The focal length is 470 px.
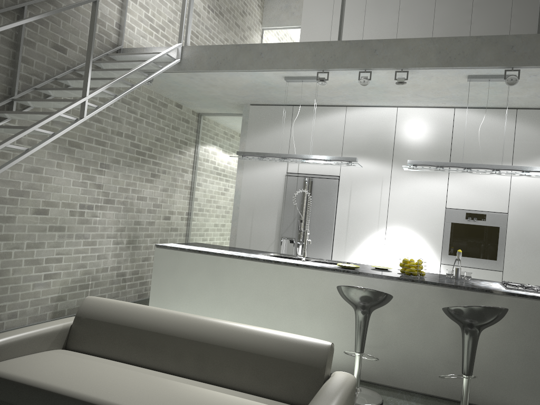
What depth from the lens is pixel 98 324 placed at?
3159mm

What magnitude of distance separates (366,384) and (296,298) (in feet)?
3.21

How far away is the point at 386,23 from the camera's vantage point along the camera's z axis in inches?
329

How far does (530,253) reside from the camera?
549cm

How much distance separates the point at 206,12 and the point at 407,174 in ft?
14.4

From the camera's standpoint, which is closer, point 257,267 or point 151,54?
point 257,267

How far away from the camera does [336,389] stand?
2445 mm

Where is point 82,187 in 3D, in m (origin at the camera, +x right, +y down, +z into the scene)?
(-2.20, -0.17, 5.47)

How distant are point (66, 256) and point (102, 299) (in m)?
2.33

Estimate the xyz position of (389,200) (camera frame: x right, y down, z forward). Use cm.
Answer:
(156, -3, 608)

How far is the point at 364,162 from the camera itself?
20.4 ft

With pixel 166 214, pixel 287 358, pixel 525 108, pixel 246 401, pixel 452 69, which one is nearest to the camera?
pixel 246 401

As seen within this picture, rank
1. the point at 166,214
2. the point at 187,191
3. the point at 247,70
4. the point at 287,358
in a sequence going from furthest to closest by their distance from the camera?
the point at 187,191
the point at 166,214
the point at 247,70
the point at 287,358

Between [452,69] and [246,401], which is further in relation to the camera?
[452,69]

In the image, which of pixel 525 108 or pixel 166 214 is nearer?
pixel 525 108

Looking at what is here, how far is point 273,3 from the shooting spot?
1000 cm

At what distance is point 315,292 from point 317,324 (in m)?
0.29

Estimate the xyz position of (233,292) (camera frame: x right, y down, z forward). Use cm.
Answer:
(-37, 90, 469)

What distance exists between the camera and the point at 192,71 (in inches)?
216

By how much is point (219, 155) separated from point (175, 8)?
2.32 meters

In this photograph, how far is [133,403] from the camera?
2315 millimetres

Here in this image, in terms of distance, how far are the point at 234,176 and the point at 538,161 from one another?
4257 mm

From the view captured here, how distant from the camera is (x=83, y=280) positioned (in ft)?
18.4
